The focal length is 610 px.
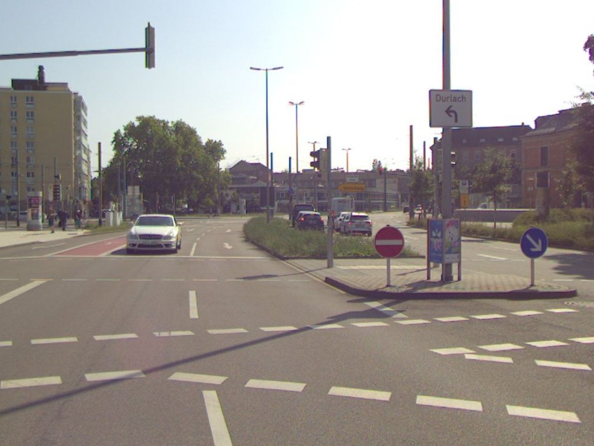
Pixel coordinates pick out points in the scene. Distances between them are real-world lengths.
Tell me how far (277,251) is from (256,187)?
97.1 feet

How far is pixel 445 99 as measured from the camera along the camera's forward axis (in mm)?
12865

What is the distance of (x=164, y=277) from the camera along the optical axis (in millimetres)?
12825

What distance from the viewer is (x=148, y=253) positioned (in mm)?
19358

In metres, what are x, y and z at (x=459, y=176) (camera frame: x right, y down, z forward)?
(11.80, -3.27, 45.77)

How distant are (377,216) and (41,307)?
6523mm

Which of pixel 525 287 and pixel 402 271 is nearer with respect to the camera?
pixel 525 287

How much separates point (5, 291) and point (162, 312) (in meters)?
3.68

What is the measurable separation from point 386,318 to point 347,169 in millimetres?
17322

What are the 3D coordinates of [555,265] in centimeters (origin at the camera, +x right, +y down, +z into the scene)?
(711, 111, 1758)

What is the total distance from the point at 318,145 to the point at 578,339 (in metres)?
10.4

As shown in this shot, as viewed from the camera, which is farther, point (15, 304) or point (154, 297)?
point (154, 297)

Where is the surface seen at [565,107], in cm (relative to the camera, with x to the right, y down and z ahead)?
(1200, -499, 2843)

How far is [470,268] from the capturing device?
15560mm

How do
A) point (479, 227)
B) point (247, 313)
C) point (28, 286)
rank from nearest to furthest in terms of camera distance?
point (247, 313) → point (28, 286) → point (479, 227)

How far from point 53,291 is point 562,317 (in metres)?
8.20

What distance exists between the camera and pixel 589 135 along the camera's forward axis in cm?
2738

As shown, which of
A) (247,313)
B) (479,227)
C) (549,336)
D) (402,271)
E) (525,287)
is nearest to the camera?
(549,336)

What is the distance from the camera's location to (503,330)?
806cm

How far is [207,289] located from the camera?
1105 cm

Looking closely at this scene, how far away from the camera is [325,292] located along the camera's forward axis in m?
11.3

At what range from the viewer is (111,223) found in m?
44.6
